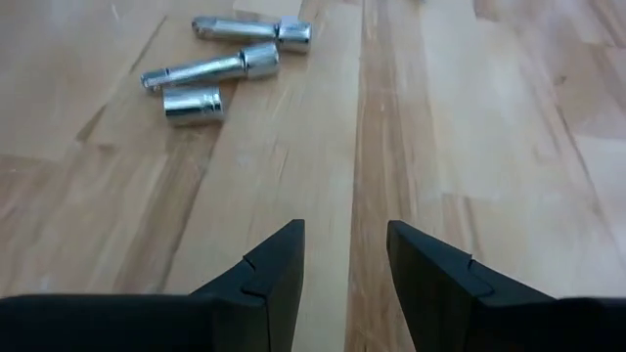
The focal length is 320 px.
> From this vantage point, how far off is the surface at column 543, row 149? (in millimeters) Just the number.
183
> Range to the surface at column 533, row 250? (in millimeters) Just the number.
148
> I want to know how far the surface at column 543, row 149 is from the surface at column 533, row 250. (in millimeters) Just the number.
69
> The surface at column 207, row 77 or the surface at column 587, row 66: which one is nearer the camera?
surface at column 207, row 77
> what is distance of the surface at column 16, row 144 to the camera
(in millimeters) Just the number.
140
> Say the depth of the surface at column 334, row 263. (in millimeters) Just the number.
133
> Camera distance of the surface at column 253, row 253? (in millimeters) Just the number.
77
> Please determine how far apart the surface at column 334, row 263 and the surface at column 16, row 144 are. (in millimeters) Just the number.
151
